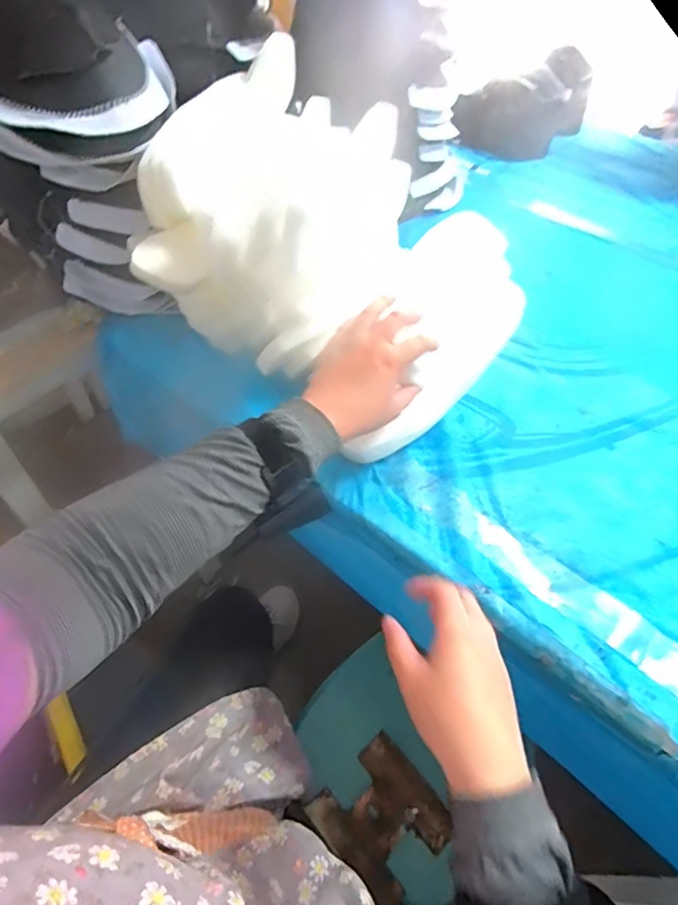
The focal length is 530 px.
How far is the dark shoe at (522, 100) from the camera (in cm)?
114.4
